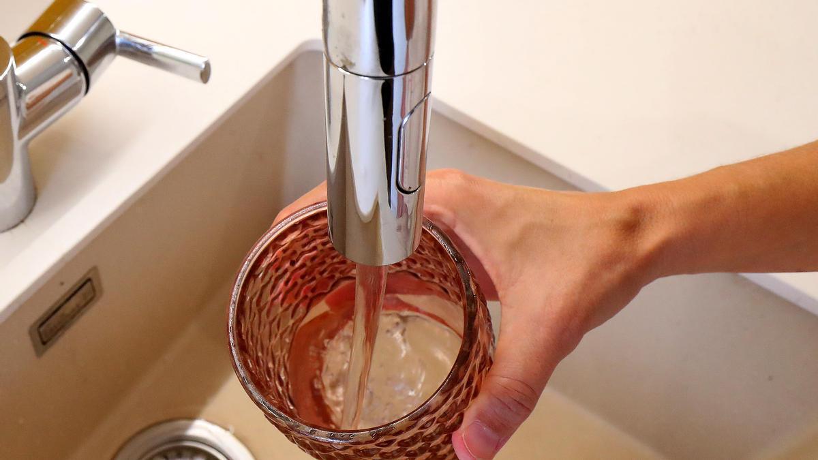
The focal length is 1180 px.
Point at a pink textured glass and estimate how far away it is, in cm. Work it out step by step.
Position in the image: (301, 289)
Opposite edges: (237, 281), (473, 397)
Apparent span = sqrt((473 - 237)^2 + (397 - 281)^2) = 263 px
True span ≈ 9.7 cm
Depth = focal length * true span / apparent span = 1180 * 9.7 / 263 = 43.5 cm
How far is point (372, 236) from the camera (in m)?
0.359
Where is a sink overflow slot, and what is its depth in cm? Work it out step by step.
Position in the image: (65, 311)
Opposite edges: (33, 345), (99, 273)
Apparent span = sqrt((99 - 33)^2 + (345 - 273)^2) = 98 px
True span ≈ 4.3 cm
Depth = focal length * true span / apparent span = 1180 * 4.3 / 98 = 51.8 cm
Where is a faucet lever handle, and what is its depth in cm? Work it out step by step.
Position in the image: (163, 56)
Opposite edges: (116, 41), (209, 73)
Apparent span = sqrt((209 - 116)^2 + (73 - 41)^2) = 98 px
True span ≈ 4.3 cm
Depth = focal length * true span / apparent span = 1180 * 4.3 / 98 = 51.8 cm
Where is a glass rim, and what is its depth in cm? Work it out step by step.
Position in the image: (360, 432)
Opposite edges: (230, 354), (475, 317)
Apparent span = sqrt((475 - 230)^2 + (354 - 317)^2) = 248 px
True span ≈ 8.8 cm
Depth = focal length * true span / apparent span = 1180 * 8.8 / 248 = 41.9 cm
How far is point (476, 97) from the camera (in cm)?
58.3
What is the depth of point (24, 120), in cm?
49.7
